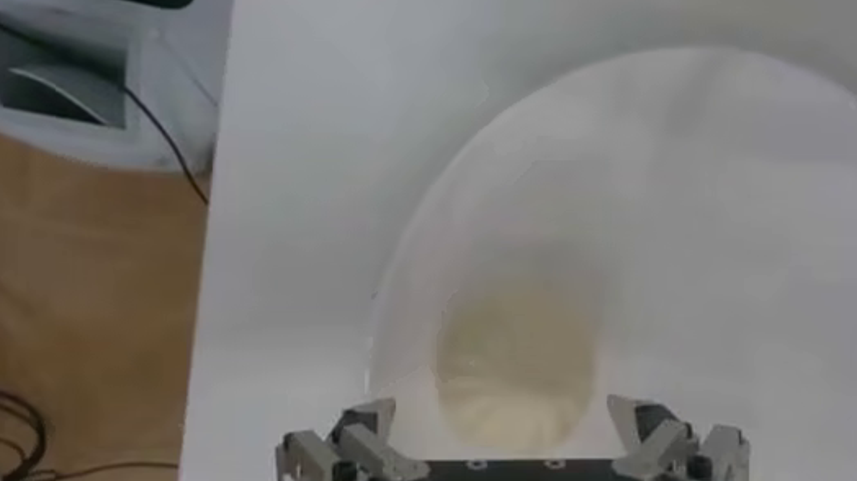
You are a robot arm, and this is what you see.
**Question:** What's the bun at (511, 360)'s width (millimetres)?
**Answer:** 80 millimetres or so.

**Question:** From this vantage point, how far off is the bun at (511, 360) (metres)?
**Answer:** The camera is 0.268 metres from the bun at (511, 360).

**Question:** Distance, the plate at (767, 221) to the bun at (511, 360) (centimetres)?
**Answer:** About 15.0 centimetres, straight-line.

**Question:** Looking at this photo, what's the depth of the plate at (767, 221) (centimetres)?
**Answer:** Close to 27.6 centimetres.

